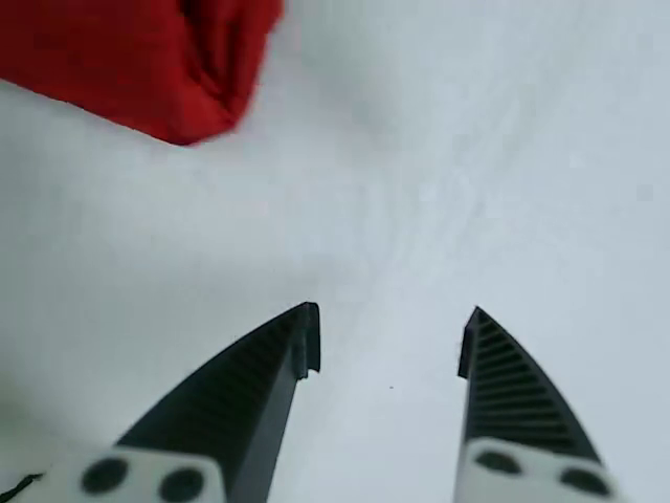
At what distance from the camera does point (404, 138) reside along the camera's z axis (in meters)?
0.161

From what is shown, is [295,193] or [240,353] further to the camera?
[295,193]

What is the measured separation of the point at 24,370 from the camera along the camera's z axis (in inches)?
8.02

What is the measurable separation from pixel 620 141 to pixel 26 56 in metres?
0.198

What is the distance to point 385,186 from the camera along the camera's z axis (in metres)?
0.168

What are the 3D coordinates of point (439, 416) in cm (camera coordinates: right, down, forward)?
(4.1, 7.2, 20.8)

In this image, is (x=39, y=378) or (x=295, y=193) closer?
(x=295, y=193)

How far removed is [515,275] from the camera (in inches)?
7.09

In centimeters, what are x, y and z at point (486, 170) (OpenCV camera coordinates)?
(4.9, -2.8, 16.5)

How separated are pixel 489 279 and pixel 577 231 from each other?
1.40 inches

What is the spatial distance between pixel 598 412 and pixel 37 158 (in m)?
0.244

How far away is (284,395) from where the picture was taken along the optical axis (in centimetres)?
10.9

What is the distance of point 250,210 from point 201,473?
112mm

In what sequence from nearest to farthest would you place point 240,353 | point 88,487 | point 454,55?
point 88,487 < point 240,353 < point 454,55

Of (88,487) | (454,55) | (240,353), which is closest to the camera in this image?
(88,487)

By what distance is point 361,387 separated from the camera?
0.665 ft

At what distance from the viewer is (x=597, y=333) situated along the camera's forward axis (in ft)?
0.621

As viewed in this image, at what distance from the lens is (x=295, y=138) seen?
0.531 feet

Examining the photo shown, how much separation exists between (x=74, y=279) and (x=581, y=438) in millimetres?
181

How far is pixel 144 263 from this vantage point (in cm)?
18.2

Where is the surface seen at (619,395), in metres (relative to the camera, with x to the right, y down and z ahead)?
(0.116, 0.061, 0.201)

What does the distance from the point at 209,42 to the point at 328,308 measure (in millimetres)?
103

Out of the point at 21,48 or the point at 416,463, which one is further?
the point at 416,463
